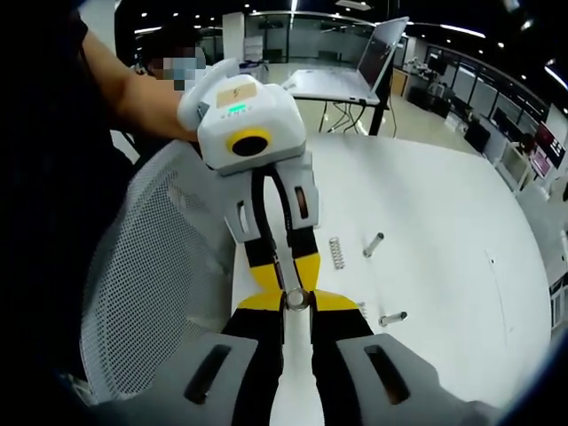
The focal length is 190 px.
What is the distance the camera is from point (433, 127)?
263.7 cm

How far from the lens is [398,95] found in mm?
3622

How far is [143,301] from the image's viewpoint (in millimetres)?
150

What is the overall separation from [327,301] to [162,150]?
255 millimetres

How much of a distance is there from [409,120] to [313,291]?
3.676 m

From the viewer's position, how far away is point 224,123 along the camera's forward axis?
8.9cm

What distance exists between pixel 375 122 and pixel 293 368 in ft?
2.414

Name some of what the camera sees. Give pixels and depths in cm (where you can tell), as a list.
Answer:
- pin (374,245): 25.5 cm
- ring (296,301)

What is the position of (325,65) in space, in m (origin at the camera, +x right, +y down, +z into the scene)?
(0.923, -3.910, 3.908)

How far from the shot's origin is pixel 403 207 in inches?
13.93

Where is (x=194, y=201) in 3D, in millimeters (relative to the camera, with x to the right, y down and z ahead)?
(-152, -14, 272)

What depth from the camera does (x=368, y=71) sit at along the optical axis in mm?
397

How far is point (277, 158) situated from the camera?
14.1cm

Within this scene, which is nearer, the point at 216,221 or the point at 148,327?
the point at 148,327

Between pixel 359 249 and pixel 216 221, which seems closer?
pixel 359 249

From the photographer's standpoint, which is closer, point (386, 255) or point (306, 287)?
point (306, 287)

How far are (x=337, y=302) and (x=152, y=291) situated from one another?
21.2 centimetres

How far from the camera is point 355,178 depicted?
405 mm
